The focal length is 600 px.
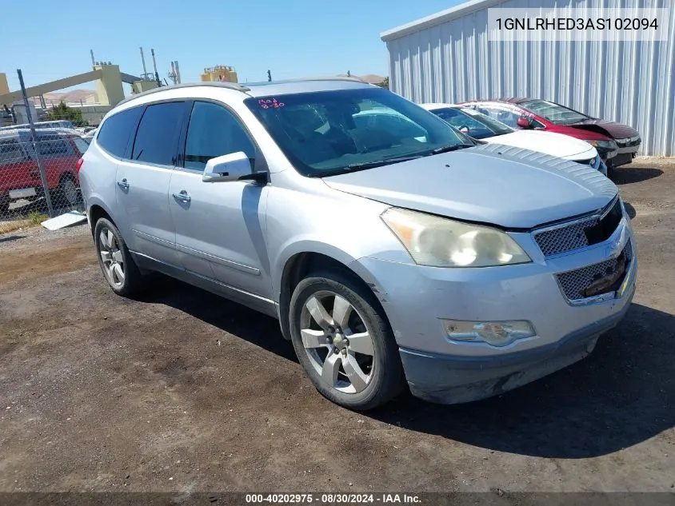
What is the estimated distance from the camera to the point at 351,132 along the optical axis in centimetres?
396

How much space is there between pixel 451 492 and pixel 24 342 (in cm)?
394

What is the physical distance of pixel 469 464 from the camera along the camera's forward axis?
284cm

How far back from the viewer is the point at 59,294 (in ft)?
20.6

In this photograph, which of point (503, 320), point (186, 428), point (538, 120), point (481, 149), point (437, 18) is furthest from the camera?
point (437, 18)

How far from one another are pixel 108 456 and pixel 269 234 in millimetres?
1493

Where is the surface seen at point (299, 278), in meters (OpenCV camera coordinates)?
(-0.22, 0.15, 3.55)

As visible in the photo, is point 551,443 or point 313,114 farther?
point 313,114

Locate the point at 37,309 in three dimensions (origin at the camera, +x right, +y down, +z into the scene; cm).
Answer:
(-293, 55, 585)

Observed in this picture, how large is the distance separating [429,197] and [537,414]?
131 centimetres

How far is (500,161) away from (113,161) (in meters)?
3.39

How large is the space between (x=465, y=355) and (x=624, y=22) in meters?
12.1

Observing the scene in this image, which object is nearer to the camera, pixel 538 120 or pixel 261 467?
pixel 261 467

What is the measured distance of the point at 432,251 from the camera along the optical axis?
2819 millimetres

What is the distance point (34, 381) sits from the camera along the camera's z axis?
13.9 feet

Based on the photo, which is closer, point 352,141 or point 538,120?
point 352,141

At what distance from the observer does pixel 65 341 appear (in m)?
4.94

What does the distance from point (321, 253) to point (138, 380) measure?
1.78 meters

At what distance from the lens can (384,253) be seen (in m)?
2.90

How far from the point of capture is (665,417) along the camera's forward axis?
10.0ft

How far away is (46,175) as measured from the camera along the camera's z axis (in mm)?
11613

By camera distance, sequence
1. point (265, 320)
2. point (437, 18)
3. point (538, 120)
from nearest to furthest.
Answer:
1. point (265, 320)
2. point (538, 120)
3. point (437, 18)

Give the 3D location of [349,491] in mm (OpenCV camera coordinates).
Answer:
(53, 1086, 2733)
